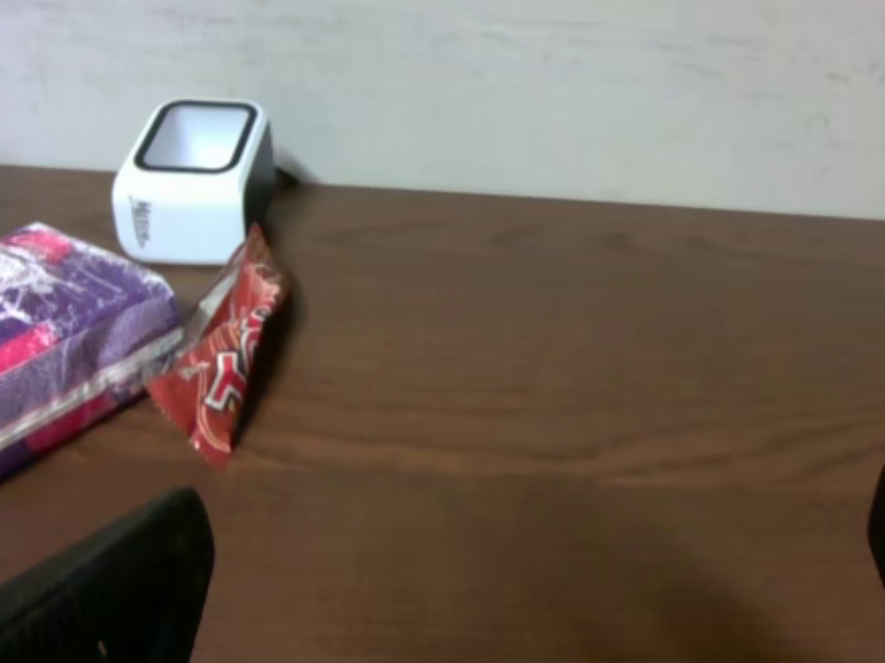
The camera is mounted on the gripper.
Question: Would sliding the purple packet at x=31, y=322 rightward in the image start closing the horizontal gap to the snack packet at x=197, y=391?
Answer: yes

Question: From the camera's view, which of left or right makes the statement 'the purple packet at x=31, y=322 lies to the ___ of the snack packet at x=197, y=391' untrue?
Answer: right

